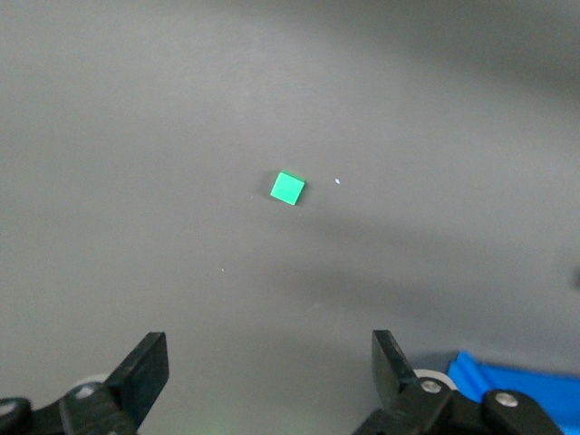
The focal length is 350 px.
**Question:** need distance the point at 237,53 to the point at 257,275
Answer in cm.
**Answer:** about 32.0 cm

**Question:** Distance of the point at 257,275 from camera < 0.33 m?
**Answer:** no

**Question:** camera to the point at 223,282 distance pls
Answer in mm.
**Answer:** about 552 mm

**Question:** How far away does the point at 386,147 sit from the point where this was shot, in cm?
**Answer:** about 49.4 cm

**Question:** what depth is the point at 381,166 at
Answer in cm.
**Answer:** about 50.1 cm

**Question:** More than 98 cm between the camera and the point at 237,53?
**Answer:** no

